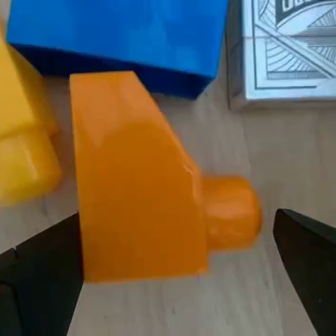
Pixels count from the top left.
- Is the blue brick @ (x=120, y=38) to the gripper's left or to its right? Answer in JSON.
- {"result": "left"}
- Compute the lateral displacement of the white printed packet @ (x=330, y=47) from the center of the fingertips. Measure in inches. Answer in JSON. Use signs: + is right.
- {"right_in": 2.0}
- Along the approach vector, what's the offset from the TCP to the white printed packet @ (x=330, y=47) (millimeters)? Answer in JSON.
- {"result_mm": 17}
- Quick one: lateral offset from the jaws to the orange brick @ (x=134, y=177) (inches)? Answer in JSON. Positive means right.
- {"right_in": -0.6}
